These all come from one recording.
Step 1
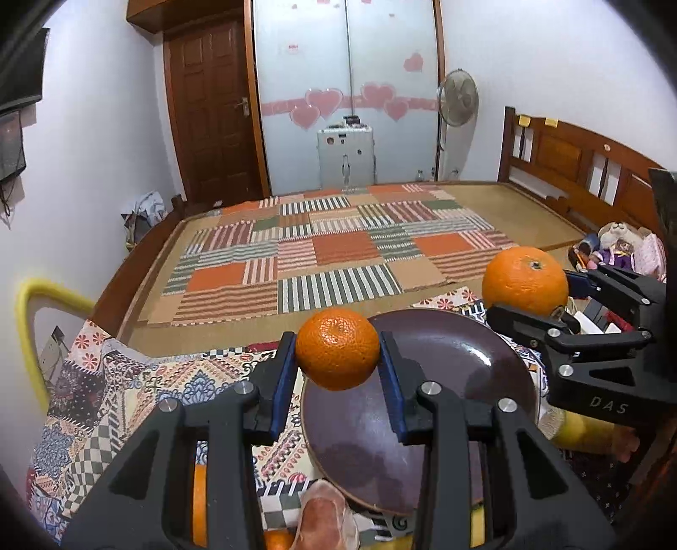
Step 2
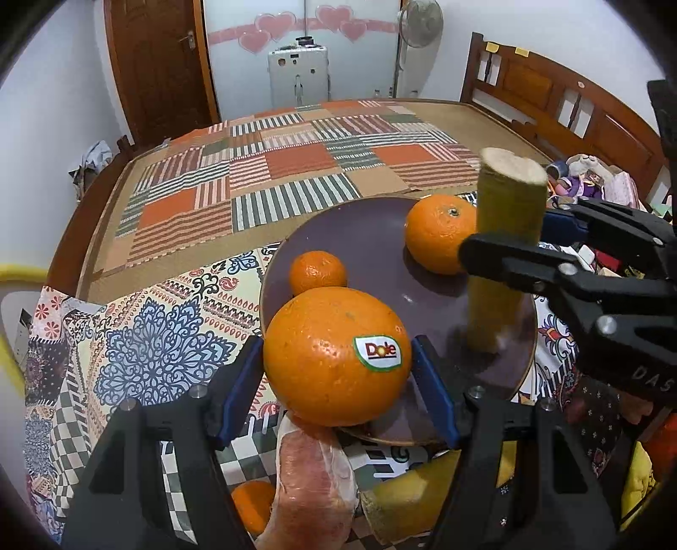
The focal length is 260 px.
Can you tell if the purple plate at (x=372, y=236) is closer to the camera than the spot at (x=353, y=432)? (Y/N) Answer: N.
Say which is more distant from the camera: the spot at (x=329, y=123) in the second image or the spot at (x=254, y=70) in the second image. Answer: The spot at (x=254, y=70) in the second image is further.
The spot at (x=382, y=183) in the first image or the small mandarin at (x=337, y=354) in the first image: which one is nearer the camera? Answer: That would be the small mandarin at (x=337, y=354) in the first image.
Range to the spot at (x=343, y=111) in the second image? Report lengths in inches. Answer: Its depth is about 37.2in.
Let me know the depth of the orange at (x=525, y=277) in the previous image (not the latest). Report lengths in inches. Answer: Roughly 4.8in.
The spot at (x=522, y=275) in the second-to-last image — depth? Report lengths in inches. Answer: I'd estimate 4.9in.
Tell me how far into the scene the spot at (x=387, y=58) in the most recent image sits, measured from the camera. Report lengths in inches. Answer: I'd estimate 60.0in.
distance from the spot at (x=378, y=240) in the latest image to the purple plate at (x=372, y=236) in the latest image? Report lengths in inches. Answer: Best guess: 0.2in.
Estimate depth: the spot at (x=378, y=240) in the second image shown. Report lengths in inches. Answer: Its depth is about 8.2in.
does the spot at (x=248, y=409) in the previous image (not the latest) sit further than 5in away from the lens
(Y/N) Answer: N.
